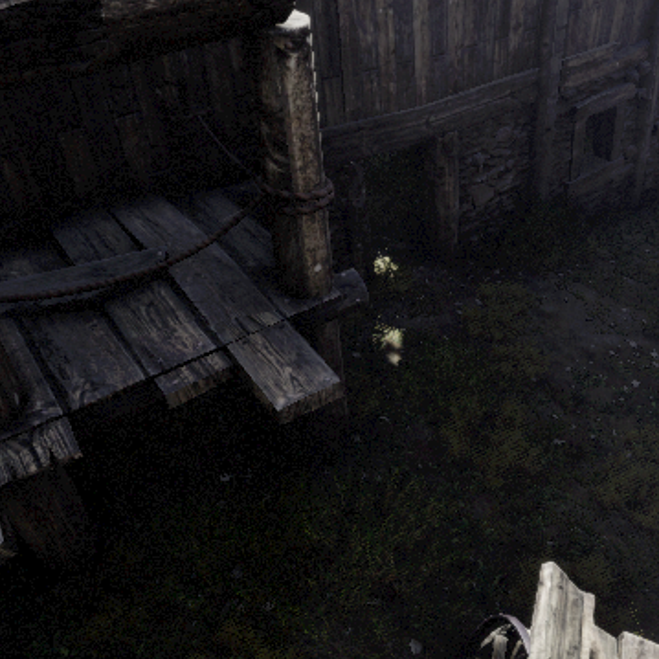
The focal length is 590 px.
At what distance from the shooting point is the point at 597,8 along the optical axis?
25.9ft

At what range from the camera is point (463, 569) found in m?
4.57

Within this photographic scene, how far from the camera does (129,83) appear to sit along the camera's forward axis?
5.43 metres

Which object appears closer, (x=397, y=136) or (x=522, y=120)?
(x=397, y=136)

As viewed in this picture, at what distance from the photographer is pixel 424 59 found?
6.88 meters

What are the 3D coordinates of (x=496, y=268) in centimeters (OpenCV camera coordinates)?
(248, -84, 851)

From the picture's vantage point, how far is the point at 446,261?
8.51m

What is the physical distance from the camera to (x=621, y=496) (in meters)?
5.11

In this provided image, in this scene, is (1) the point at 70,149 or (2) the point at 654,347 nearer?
(1) the point at 70,149

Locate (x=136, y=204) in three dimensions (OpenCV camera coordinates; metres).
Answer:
(-1.71, -1.09, 5.71)

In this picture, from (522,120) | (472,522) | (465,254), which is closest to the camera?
(472,522)

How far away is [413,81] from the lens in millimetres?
6917

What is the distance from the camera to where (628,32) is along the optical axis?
27.9 feet

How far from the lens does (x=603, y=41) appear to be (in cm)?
827

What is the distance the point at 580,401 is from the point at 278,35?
4826mm

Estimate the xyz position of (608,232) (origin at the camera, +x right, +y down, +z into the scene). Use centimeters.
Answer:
(464, -157, 950)

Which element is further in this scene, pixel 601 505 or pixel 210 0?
pixel 601 505

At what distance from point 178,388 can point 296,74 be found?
6.81 feet

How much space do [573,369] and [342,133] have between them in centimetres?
379

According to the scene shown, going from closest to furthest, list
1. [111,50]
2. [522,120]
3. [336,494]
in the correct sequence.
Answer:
[111,50] < [336,494] < [522,120]

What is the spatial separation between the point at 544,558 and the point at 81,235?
4.72 metres

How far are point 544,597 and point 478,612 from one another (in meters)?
1.66

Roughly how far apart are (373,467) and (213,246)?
7.99 feet
